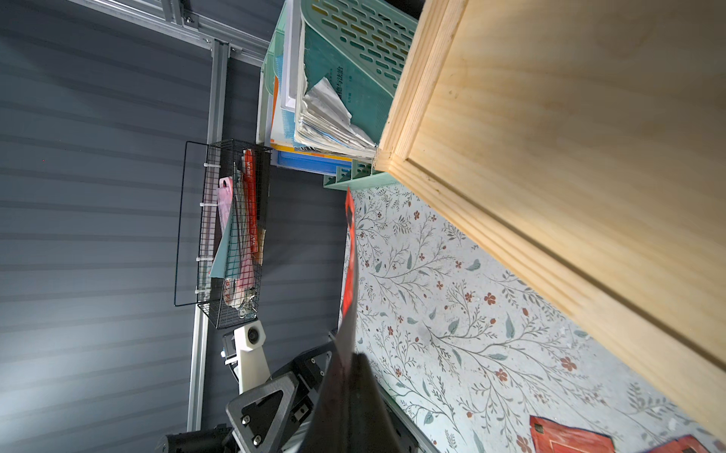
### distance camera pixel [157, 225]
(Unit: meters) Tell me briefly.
Looking through the camera, pixel [157, 225] is about 0.574 m away.

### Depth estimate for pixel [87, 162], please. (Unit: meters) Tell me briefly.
Pixel [87, 162] has a depth from the camera of 0.510 m.

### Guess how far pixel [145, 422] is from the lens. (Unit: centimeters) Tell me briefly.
The camera sees pixel [145, 422] at a depth of 60.1 cm.

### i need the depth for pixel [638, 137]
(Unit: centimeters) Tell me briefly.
Pixel [638, 137] sits 10.4 cm from the camera.

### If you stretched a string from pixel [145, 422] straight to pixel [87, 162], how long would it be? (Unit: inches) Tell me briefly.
Measured in 3D, the distance from pixel [145, 422] to pixel [87, 162] is 22.2 in.

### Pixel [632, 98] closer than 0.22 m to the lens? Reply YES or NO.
YES

